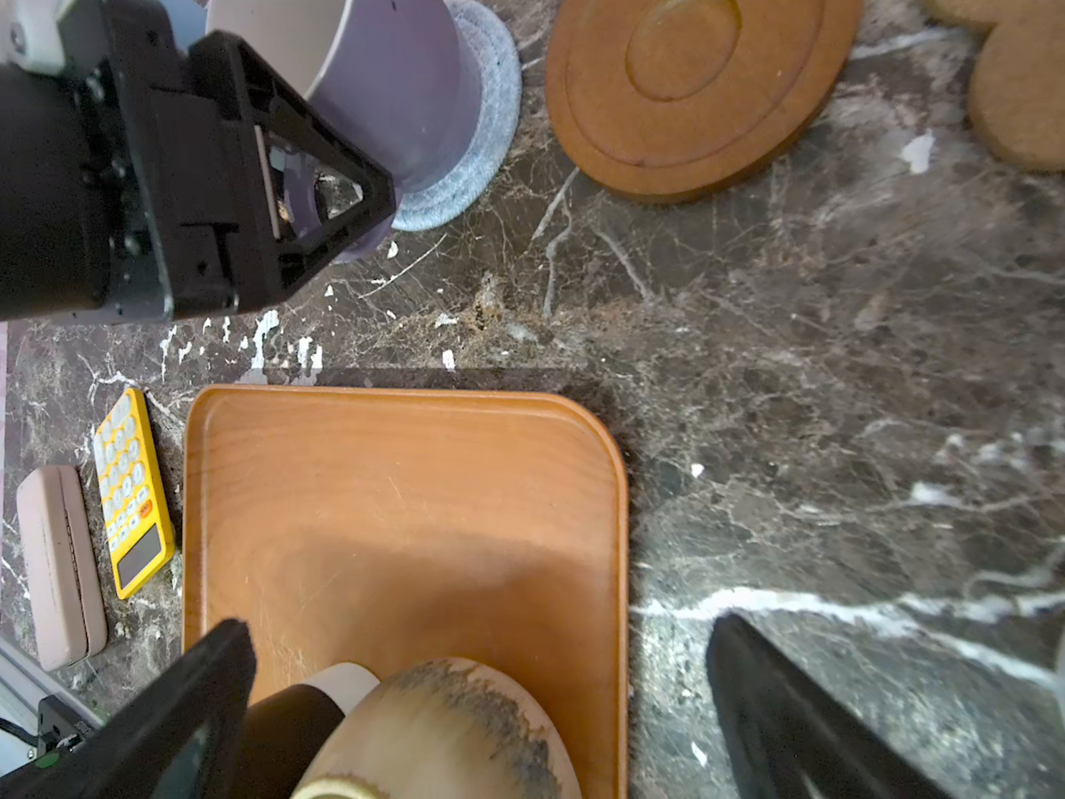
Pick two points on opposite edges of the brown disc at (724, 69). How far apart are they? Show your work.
True size ≈ 10.4 cm
Edge pixels: (547, 69), (839, 69)
Apparent size = 839 - 547 = 292 px
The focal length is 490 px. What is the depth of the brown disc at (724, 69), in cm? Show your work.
Distance = focal length · true size / apparent size = 490 · 10.4 / 292 = 17.5 cm
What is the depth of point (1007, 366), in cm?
14.3
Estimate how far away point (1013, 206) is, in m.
0.14
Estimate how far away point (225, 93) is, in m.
0.13
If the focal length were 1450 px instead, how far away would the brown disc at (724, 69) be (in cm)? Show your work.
Distance = focal length · true size / apparent size = 1450 · 10.4 / 292 = 51.6 cm
